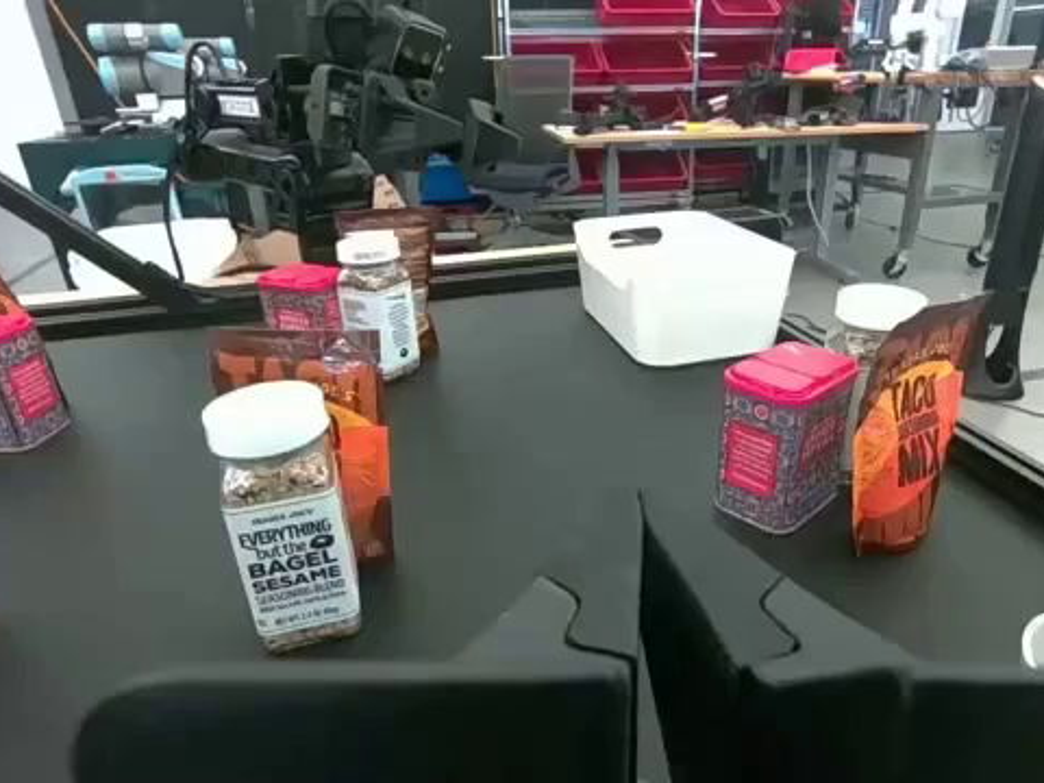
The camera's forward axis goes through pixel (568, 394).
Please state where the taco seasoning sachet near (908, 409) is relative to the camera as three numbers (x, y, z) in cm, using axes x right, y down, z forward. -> 15.7, 0.8, 32.8
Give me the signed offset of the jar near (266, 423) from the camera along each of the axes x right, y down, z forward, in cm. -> -11.5, 1.1, 26.5
